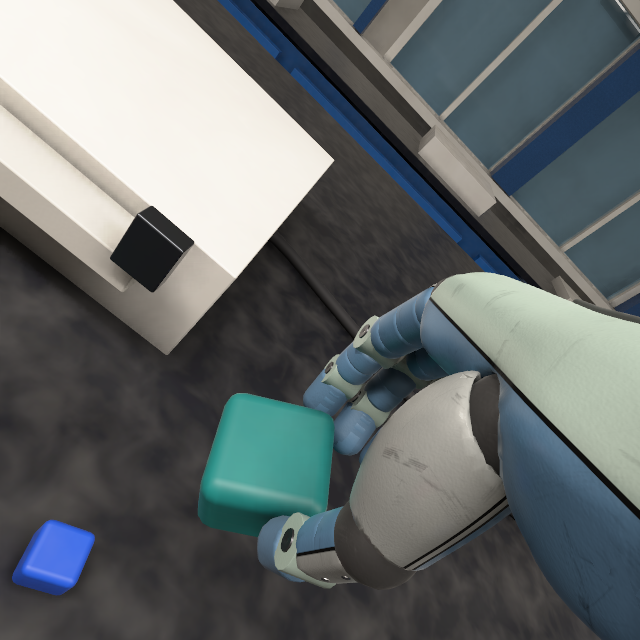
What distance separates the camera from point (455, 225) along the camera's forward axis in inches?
99.40

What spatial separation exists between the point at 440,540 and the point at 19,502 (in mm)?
331

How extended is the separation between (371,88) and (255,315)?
2493mm

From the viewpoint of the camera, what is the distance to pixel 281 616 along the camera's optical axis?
0.380 m

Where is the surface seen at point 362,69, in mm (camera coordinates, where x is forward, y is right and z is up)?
(3252, 307, 1811)

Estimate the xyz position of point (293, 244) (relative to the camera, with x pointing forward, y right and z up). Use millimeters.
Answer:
(765, -45, 128)

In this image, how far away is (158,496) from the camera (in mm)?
369

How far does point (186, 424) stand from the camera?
426 mm

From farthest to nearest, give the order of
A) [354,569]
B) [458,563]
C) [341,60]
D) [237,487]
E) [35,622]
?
[341,60], [458,563], [35,622], [237,487], [354,569]

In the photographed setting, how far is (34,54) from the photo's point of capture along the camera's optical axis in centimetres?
38.1

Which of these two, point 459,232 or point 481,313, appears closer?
point 481,313

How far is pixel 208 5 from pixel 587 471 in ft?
4.892

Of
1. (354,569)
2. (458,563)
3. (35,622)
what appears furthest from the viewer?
(458,563)

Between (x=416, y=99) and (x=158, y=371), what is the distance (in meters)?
3.096

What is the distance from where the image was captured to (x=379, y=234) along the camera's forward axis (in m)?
1.073

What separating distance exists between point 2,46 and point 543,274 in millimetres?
3055

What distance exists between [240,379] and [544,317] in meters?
0.452

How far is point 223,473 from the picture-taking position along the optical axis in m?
0.135

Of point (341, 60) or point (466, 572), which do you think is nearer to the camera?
point (466, 572)

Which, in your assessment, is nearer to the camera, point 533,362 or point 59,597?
point 533,362

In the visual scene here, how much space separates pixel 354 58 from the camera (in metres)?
3.227

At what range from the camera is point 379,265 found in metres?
0.963

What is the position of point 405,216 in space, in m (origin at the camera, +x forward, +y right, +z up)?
(1.303, 0.248, 0.300)
